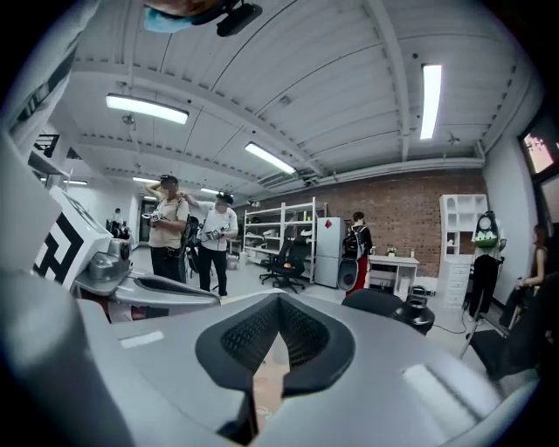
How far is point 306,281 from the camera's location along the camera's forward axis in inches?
116.25

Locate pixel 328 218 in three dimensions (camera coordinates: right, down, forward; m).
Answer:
(1.035, -0.171, 2.677)

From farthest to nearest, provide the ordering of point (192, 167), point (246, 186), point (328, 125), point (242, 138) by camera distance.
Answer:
point (246, 186)
point (192, 167)
point (242, 138)
point (328, 125)

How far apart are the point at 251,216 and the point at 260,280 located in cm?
268.4

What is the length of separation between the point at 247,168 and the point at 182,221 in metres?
2.646

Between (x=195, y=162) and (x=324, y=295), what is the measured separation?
406.9 cm

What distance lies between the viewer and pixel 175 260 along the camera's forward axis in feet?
4.045

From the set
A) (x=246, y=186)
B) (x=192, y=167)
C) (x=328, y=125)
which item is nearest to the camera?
(x=328, y=125)

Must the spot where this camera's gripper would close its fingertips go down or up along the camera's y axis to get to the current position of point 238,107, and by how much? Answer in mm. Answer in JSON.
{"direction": "up", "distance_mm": 1724}

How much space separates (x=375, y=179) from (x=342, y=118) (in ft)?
5.385

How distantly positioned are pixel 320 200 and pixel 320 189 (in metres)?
0.306

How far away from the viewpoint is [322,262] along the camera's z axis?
8.845 ft

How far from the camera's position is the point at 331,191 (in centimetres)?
326.2

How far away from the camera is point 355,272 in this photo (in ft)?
5.230

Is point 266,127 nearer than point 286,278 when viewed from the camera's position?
Yes

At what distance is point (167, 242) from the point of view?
3.817 feet

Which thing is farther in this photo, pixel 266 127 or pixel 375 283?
pixel 375 283

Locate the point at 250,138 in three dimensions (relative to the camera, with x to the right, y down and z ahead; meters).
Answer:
(-0.554, -1.674, 2.192)

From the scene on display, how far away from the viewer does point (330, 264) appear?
2570 mm

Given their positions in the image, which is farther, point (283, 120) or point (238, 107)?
point (283, 120)

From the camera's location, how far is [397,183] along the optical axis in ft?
7.103

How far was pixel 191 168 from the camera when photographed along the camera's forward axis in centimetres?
323.2

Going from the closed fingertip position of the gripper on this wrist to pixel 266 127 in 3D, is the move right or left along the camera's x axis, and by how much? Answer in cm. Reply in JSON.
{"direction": "left", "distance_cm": 19.6}

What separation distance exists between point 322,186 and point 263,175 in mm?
1783

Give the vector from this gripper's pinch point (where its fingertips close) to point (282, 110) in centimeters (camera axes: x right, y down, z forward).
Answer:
(5.0, -173.6, 143.6)

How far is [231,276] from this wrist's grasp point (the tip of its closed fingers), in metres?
3.443

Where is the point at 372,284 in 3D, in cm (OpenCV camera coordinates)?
(194.6, 120.2, 230.7)
